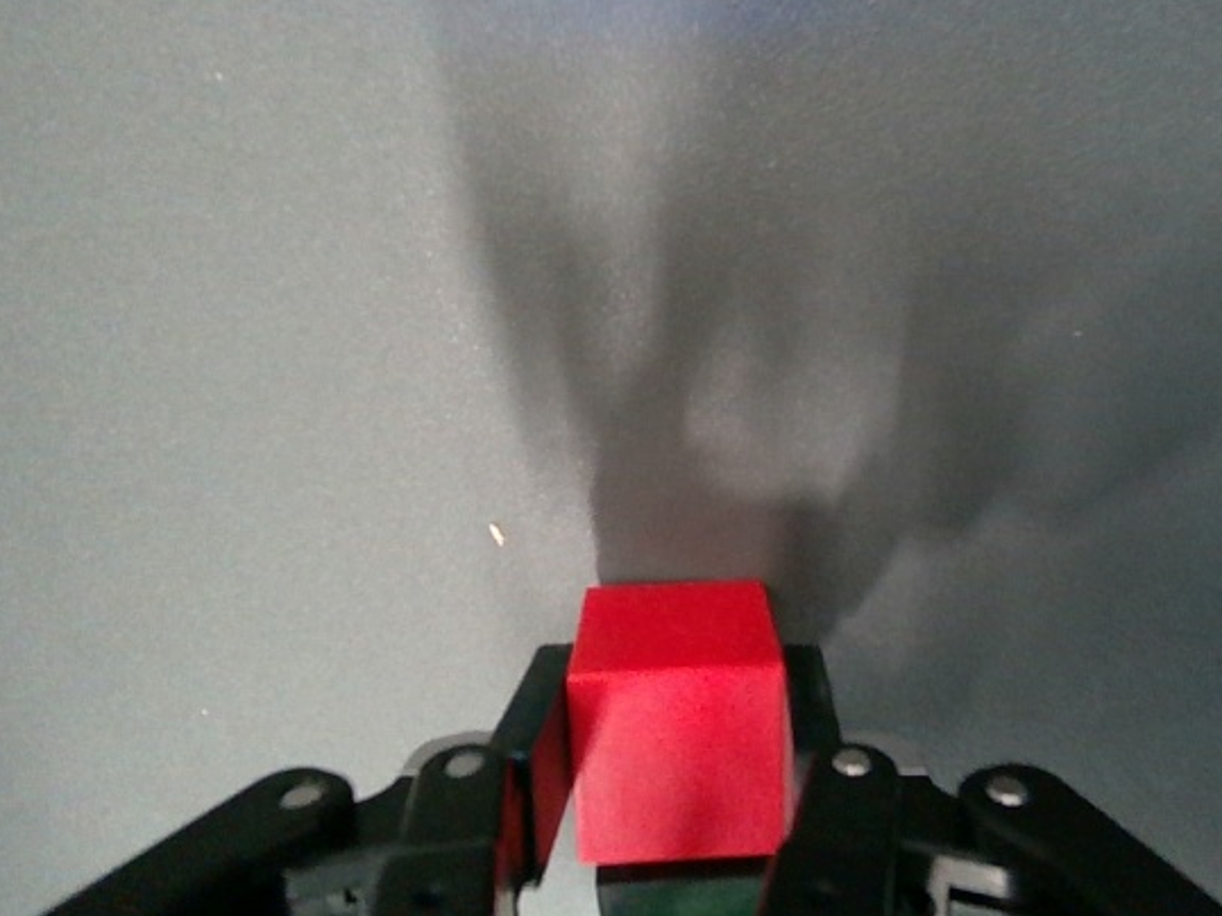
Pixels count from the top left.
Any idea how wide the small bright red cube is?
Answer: 3.5 centimeters
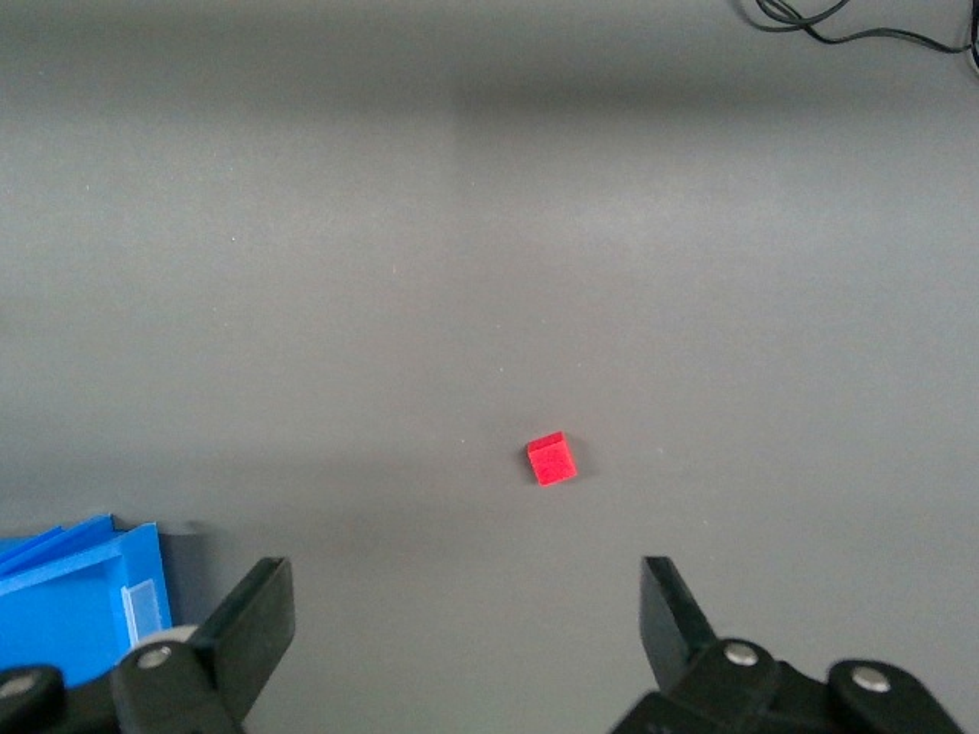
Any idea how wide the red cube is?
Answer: 3.9 centimeters
